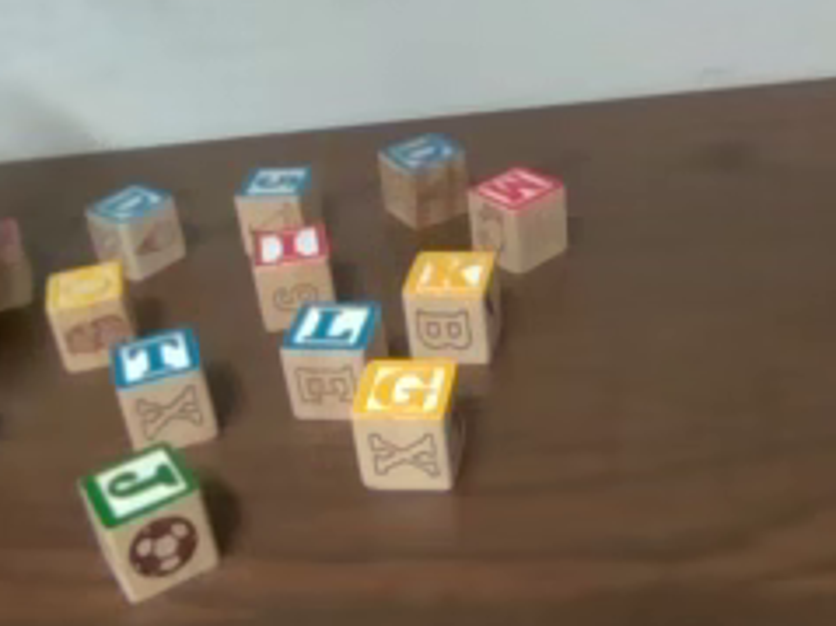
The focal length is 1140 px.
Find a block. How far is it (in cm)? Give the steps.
Position in the image: (145, 494)
Endpoints: (125, 463), (177, 581)
Apparent span = sqrt((177 - 125)**2 + (581 - 463)**2) = 129 px
Real span ~ 3.8 cm
Depth = focal length * real span / apparent span = 1140 * 3.8 / 129 = 33.6 cm
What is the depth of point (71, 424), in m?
0.42
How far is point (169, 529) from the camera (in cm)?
33.2
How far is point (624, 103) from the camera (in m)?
0.59
